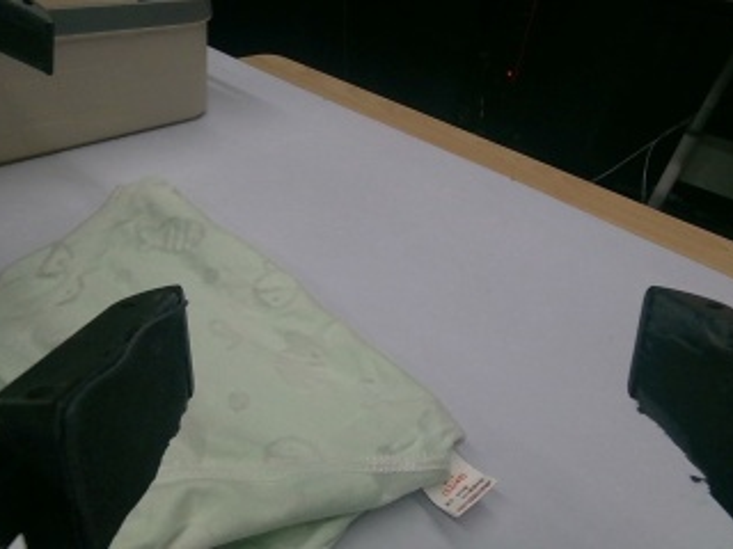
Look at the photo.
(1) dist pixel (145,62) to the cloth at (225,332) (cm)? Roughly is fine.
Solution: around 23 cm
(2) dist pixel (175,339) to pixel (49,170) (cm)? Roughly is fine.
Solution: around 30 cm
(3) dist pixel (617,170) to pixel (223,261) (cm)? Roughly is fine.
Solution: around 168 cm
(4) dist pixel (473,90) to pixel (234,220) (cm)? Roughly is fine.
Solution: around 171 cm
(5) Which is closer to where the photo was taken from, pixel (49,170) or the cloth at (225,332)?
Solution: the cloth at (225,332)
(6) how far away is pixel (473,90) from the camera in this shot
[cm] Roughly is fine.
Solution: around 181 cm
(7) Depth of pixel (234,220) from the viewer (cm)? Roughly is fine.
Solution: around 30 cm
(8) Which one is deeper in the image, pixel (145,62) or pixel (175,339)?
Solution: pixel (145,62)
